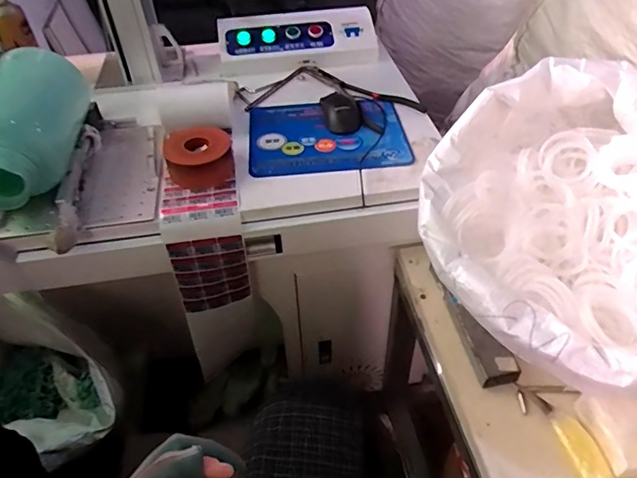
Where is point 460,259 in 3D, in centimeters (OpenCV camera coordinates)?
(15.4, 2.2, 51.9)

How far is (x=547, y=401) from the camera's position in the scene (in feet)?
1.90

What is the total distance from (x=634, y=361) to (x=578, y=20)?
0.64 m

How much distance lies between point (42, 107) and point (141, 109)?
0.18 m

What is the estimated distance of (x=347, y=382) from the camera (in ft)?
3.46

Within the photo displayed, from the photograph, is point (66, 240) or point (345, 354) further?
point (345, 354)

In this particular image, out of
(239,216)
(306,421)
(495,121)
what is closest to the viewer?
(306,421)

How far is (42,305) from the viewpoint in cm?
87.5

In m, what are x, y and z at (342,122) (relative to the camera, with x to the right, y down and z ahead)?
(0.040, -0.195, 0.801)

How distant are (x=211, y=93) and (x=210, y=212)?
0.23m

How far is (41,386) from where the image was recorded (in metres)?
1.11

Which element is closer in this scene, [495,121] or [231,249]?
[495,121]

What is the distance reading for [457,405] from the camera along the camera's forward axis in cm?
59.3

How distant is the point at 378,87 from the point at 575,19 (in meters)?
0.37

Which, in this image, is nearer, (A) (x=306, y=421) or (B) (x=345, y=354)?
(A) (x=306, y=421)

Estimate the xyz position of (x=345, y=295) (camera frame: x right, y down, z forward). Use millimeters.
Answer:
(47, 98, 842)

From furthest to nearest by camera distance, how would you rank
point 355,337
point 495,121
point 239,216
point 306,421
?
1. point 355,337
2. point 239,216
3. point 495,121
4. point 306,421

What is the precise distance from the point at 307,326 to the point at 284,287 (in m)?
0.14

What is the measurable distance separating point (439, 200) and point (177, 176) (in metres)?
0.41

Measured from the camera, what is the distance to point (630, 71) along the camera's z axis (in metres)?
0.55

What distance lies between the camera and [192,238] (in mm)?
682

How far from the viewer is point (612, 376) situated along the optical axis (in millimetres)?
419

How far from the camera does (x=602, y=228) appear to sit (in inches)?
21.07
